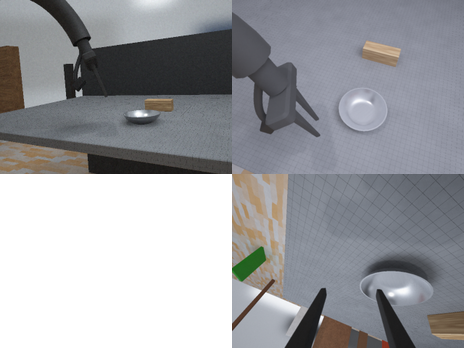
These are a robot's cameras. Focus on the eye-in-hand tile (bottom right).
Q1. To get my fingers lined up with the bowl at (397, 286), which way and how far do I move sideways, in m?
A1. 0.109 metres to the right

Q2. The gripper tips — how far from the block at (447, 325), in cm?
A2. 34.0 centimetres

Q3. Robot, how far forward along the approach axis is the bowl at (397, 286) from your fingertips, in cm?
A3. 12.7 centimetres

